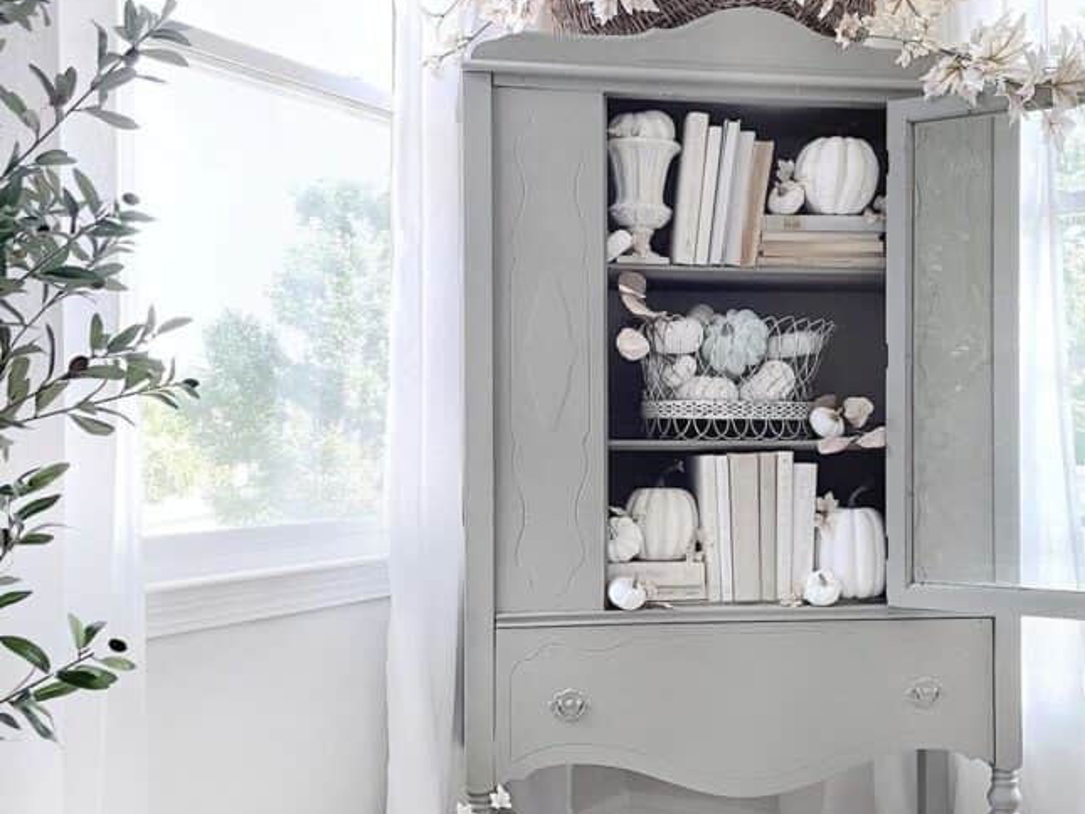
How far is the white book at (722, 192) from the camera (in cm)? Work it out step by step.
Opposite edges: (732, 120), (716, 264)
Physical size ≈ 24.2 cm
Size in the image = √((732 - 716)² + (264 - 120)²) = 145 px
Focal length ≈ 1260 px
Distance from the camera = focal length × physical size / size in the image = 1260 × 24.2 / 145 = 210.3 cm
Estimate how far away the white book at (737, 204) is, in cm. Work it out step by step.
Opposite edges: (746, 130), (732, 265)
Physical size ≈ 22.9 cm
Size in the image = √((746 - 732)² + (265 - 130)²) = 136 px
Distance from the camera = focal length × physical size / size in the image = 1260 × 22.9 / 136 = 212.2 cm
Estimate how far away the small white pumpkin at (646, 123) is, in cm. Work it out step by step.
Opposite edges: (609, 123), (675, 126)
Physical size ≈ 10.9 cm
Size in the image = √((675 - 609)² + (126 - 123)²) = 66 px
Distance from the camera = focal length × physical size / size in the image = 1260 × 10.9 / 66 = 208.1 cm
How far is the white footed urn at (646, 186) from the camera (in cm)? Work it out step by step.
Opposite edges: (644, 110), (643, 261)
Physical size ≈ 24.7 cm
Size in the image = √((644 - 643)² + (261 - 110)²) = 151 px
Distance from the camera = focal length × physical size / size in the image = 1260 × 24.7 / 151 = 206.1 cm
